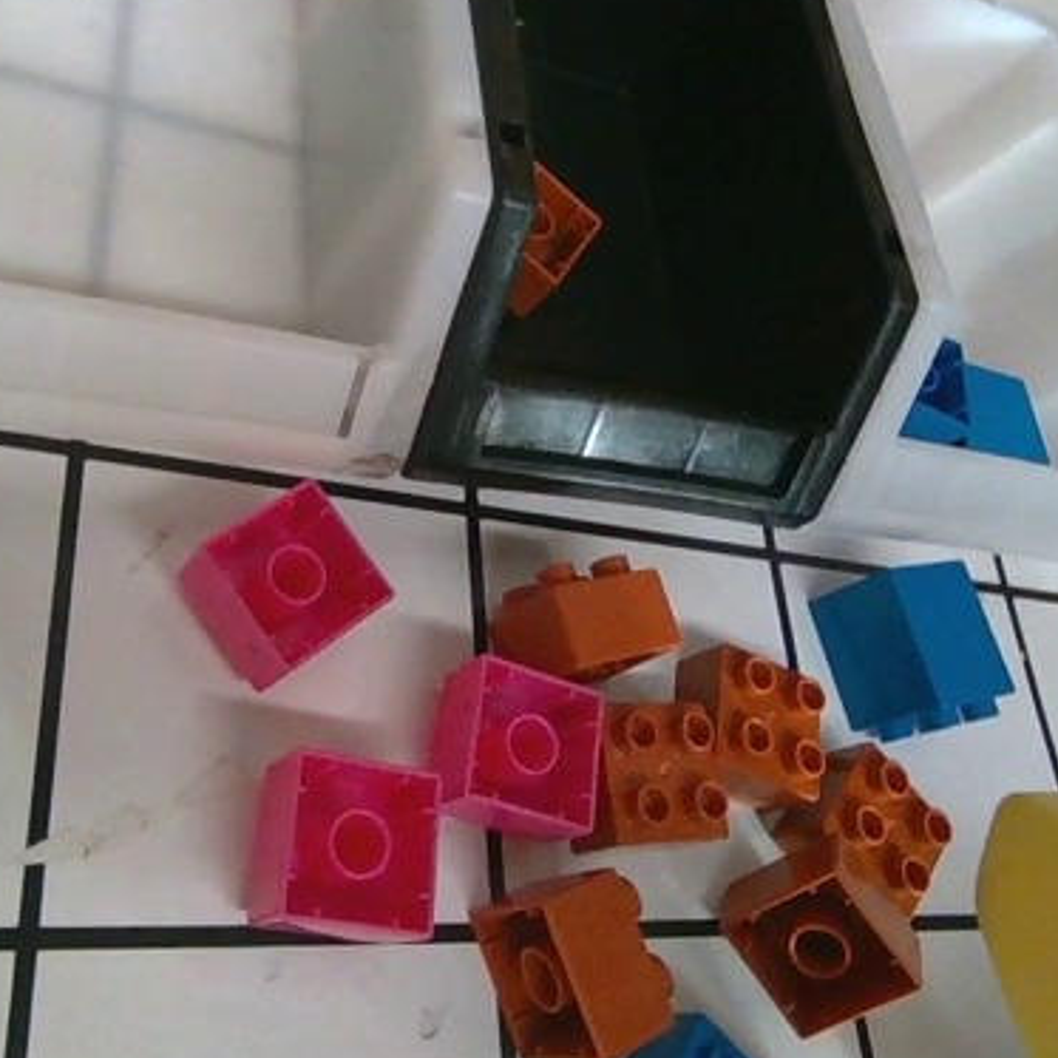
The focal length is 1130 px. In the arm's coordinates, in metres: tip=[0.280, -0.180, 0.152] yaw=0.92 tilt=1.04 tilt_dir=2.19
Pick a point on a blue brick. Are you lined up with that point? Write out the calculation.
Blue brick: pixel (906, 633)
Spot straight below the gripper: (65, 960)
Offset right in the image ≈ 0.201 m
Offset up in the image ≈ 0.084 m
Image right, in the arm's axes = (cos(yaw), sin(yaw)) = (cos(0.92), sin(0.92)) = (0.606, 0.796)
Image up, in the arm's axes = (-sin(yaw), cos(yaw)) = (-0.796, 0.606)
Move = offset right × image right + offset up × image up = 0.201 × (0.606, 0.796) + 0.084 × (-0.796, 0.606) = (0.055, 0.211) m
Goal = tip + move = (0.280, -0.180) + (0.055, 0.211) = (0.335, 0.031) m
Distance to move = √(0.055² + 0.211²) = 0.218 m
Lined up (within 0.02 m)? 0.218 ≥ 0.02, so no
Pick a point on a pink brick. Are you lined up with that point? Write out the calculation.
Pink brick: pixel (282, 582)
Spot straight below the gripper: (65, 960)
Offset right in the image ≈ 0.031 m
Offset up in the image ≈ 0.074 m
Image right, in the arm's axes = (cos(yaw), sin(yaw)) = (cos(0.92), sin(0.92)) = (0.606, 0.796)
Image up, in the arm's axes = (-sin(yaw), cos(yaw)) = (-0.796, 0.606)
Move = offset right × image right + offset up × image up = 0.031 × (0.606, 0.796) + 0.074 × (-0.796, 0.606) = (-0.040, 0.070) m
Goal = tip + move = (0.280, -0.180) + (-0.040, 0.070) = (0.240, -0.110) m
Distance to move = √((-0.040)² + 0.070²) = 0.081 m
Lined up (within 0.02 m)? 0.081 ≥ 0.02, so no
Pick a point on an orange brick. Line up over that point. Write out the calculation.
Orange brick: pixel (659, 795)
Spot straight below the gripper: (65, 960)
Offset right in the image ≈ 0.121 m
Offset up in the image ≈ 0.036 m
Image right, in the arm's axes = (cos(yaw), sin(yaw)) = (cos(0.92), sin(0.92)) = (0.606, 0.796)
Image up, in the arm's axes = (-sin(yaw), cos(yaw)) = (-0.796, 0.606)
Move = offset right × image right + offset up × image up = 0.121 × (0.606, 0.796) + 0.036 × (-0.796, 0.606) = (0.045, 0.118) m
Goal = tip + move = (0.280, -0.180) + (0.045, 0.118) = (0.325, -0.062) m
Distance to move = √(0.045² + 0.118²) = 0.126 m
Lined up already (within 0.02 m)? 0.126 ≥ 0.02, so no
